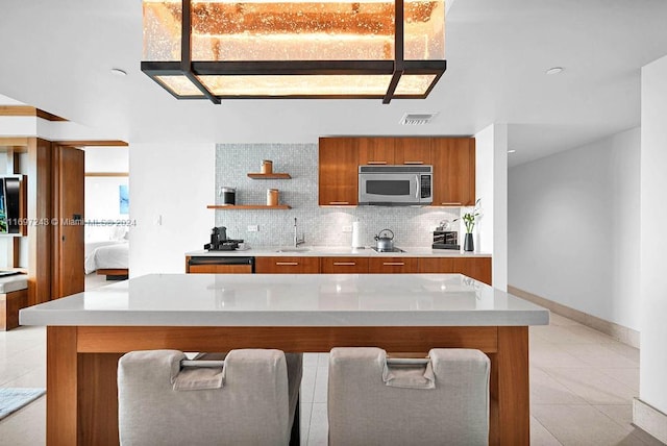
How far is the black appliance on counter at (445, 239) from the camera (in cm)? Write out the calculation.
Opposite edges: (431, 246), (459, 246)
Real span ~ 34.4 cm
Span in pixels = 459 - 431 = 28 px
Focal length ~ 390 px
Distance from the camera = focal length * real span / span in pixels = 390 * 34.4 / 28 = 479.1 cm
